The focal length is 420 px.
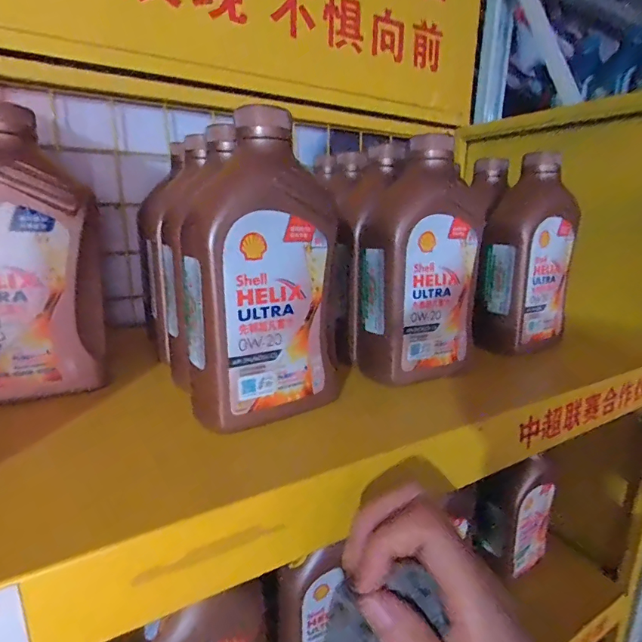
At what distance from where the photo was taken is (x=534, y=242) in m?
0.453

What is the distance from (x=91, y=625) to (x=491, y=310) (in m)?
0.447

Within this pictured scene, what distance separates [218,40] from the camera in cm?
52.1

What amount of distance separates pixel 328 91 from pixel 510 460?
535 millimetres

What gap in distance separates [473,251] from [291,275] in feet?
0.618

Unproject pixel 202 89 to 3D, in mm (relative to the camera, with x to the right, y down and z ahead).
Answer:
(-149, -290, 532)

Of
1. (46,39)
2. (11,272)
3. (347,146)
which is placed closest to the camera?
(11,272)

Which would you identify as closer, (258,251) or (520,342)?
(258,251)

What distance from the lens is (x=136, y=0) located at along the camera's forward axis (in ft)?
1.539

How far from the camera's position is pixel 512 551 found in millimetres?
606

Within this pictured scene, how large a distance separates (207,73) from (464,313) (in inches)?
16.94

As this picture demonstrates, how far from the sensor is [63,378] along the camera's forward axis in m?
0.345

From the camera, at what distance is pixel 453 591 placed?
190mm

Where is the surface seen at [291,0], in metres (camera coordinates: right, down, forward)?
(-0.039, -0.417, 0.552)

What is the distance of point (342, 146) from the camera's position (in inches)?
26.44

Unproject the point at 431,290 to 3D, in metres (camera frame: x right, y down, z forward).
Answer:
(0.097, -0.027, 0.374)

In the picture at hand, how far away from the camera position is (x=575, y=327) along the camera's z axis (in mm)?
895

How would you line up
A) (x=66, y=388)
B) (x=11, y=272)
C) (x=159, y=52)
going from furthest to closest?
(x=159, y=52) → (x=66, y=388) → (x=11, y=272)

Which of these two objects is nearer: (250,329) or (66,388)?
(250,329)

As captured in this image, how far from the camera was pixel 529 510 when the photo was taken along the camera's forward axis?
23.19 inches

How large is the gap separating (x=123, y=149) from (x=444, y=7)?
549 millimetres

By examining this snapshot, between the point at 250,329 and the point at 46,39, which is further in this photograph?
the point at 46,39

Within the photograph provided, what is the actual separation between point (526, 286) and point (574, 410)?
0.463 feet
